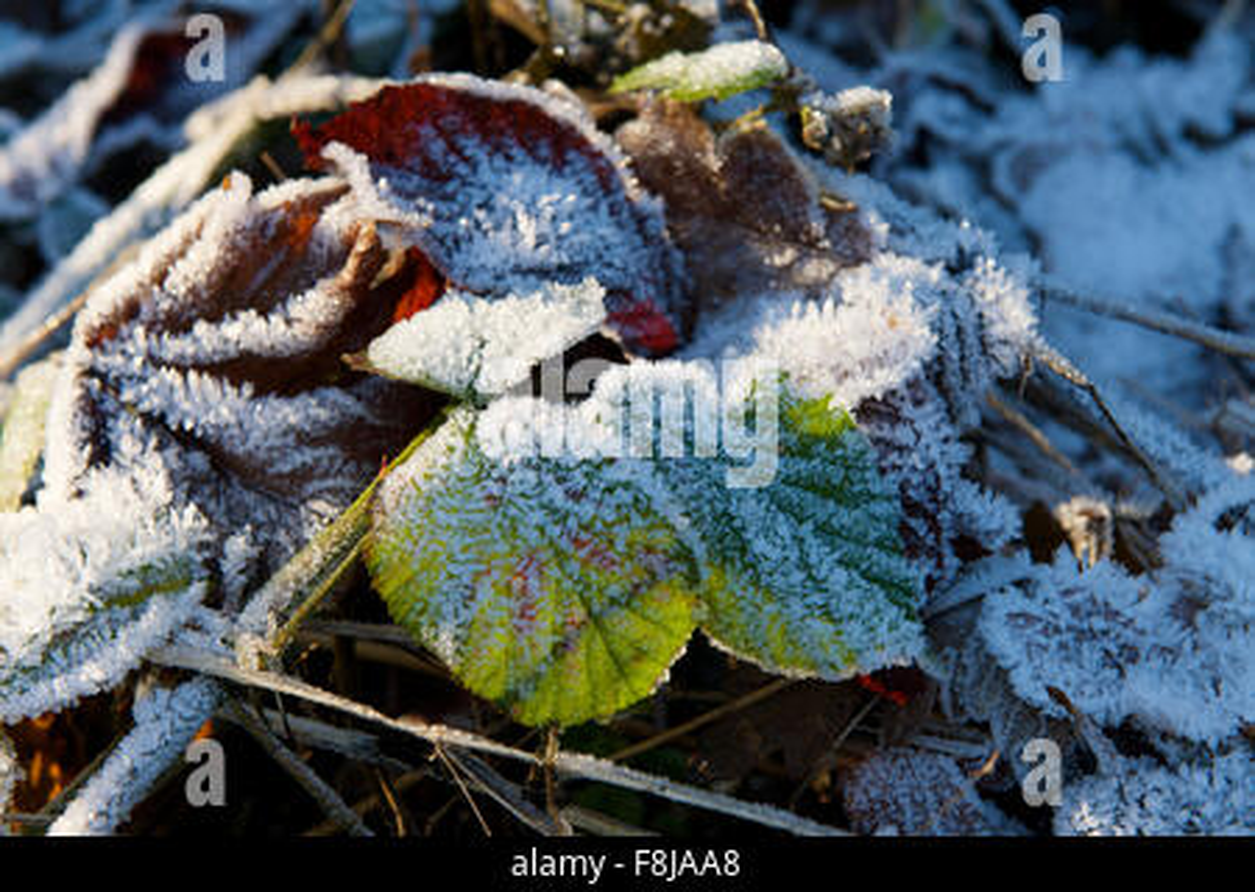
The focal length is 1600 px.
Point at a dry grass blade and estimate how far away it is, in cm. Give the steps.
Location: (495, 748)
Opposite edges: (154, 653), (840, 832)
Size in the image = √((840 − 154)² + (832 − 653)²) = 709 px
Real size ≈ 8.6 cm
Depth = focal length × real size ÷ size in the image = 1600 × 8.6 ÷ 709 = 19.4 cm
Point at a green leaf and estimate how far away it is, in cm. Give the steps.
Location: (534, 572)
Opposite edges: (389, 478), (670, 662)
Size in the image = √((670 − 389)² + (662 − 478)²) = 336 px
Real size ≈ 3.9 cm
Depth = focal length × real size ÷ size in the image = 1600 × 3.9 ÷ 336 = 18.6 cm
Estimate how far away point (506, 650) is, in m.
0.185
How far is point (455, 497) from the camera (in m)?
0.191
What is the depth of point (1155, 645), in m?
0.208
